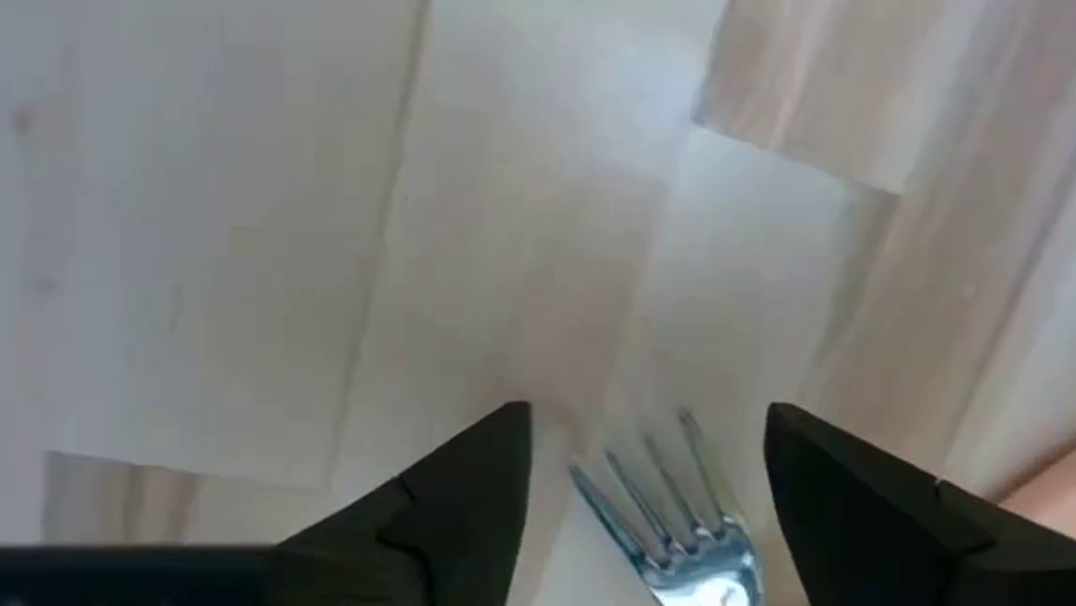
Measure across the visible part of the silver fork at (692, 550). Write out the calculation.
Actual span ≈ 2.4 cm
Opposite edges: (641, 577), (743, 525)
Apparent span = √((743 - 641)² + (577 - 525)²) = 114 px
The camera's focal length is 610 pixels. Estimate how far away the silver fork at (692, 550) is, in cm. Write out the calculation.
Distance = focal length · actual span / apparent span = 610 · 2.4 / 114 = 12.8 cm
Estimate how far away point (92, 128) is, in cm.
8.4
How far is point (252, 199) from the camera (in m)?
0.091
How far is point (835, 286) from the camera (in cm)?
11.2
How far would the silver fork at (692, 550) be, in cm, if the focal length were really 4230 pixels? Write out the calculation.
Distance = focal length · actual span / apparent span = 4230 · 2.4 / 114 = 89.1 cm
